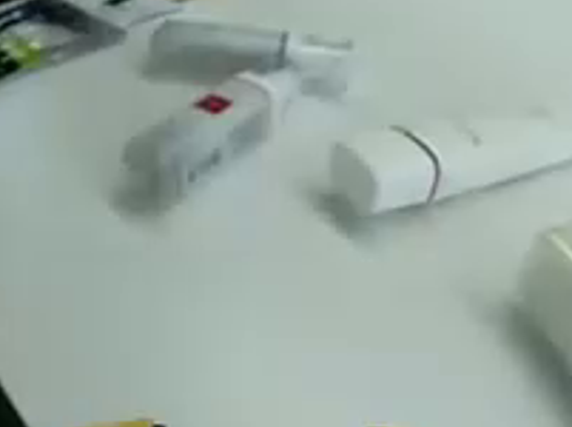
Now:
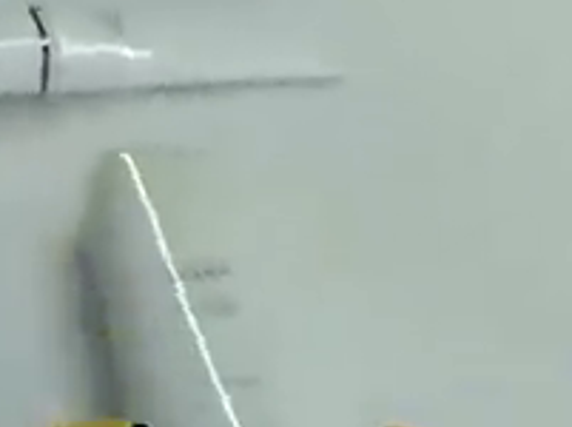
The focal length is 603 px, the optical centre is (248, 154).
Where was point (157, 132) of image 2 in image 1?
[529, 215]
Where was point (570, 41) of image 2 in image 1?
out of view
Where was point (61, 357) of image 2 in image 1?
[540, 405]
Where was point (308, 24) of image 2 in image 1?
[565, 108]
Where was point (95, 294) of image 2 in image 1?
[541, 351]
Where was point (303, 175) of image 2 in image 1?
out of view
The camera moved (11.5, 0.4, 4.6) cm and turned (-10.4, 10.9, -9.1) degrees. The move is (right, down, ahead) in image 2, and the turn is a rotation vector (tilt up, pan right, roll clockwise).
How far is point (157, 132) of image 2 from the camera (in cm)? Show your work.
Same point in image 1: (529, 215)
Lens distortion: too large to triangulate
Depth by eye ≈ 25.5 cm
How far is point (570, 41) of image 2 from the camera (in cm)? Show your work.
Same point in image 1: out of view, so can't triangulate
Depth by eye ≈ 47.7 cm
